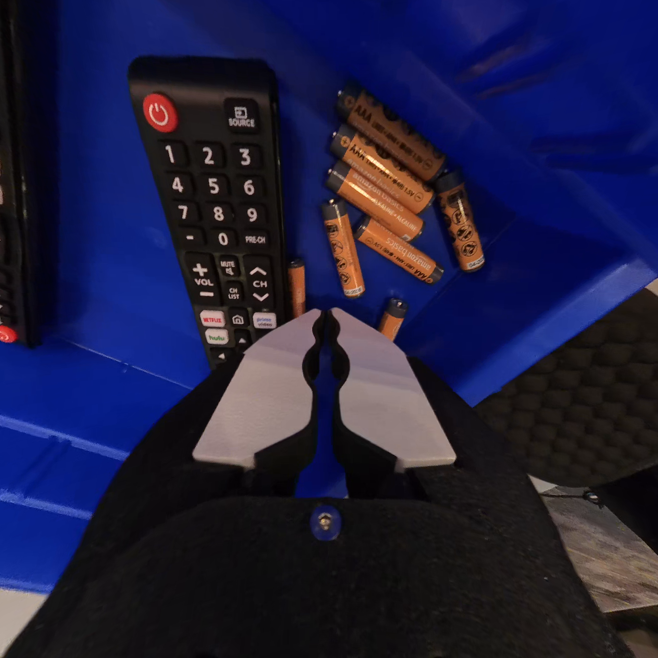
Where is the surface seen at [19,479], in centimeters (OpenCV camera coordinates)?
(-13.3, 6.5, 11.9)

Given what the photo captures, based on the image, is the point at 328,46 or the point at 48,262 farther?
the point at 48,262

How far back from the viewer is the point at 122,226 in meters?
0.123

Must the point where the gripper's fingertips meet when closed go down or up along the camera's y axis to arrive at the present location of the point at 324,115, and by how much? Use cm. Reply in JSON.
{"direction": "up", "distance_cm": 6.8}

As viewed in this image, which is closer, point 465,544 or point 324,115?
point 465,544

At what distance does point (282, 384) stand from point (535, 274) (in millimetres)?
96

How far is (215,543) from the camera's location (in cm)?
4.6

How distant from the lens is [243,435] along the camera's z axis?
0.224ft

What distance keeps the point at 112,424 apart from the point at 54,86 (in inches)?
5.76

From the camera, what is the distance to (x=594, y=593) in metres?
2.599

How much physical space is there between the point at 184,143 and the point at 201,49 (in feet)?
0.114

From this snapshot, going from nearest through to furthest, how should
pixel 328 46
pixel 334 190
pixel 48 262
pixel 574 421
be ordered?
pixel 328 46 → pixel 334 190 → pixel 48 262 → pixel 574 421

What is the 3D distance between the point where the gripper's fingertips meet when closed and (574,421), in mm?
163

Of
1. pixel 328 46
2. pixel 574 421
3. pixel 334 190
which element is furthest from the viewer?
pixel 574 421

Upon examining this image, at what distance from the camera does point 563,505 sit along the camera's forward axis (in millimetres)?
1715

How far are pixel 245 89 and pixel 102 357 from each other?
167mm

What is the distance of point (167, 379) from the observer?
179 mm

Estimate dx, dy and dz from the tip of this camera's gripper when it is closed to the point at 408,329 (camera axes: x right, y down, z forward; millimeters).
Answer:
(44, 8, 5)

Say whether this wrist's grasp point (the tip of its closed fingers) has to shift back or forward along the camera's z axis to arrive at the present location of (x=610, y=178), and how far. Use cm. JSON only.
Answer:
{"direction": "back", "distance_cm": 8.9}

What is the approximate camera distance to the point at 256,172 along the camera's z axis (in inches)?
3.50

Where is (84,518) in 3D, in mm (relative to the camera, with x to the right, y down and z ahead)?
(-108, 84, 122)

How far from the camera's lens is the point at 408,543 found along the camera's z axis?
0.154 ft

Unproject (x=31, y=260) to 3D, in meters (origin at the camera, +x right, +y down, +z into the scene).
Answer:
(-0.125, -0.028, 0.115)

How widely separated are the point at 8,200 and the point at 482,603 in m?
0.172

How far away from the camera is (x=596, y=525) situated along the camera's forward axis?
72.54 inches

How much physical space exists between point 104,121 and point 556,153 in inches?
5.63

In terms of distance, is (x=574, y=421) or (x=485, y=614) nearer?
(x=485, y=614)
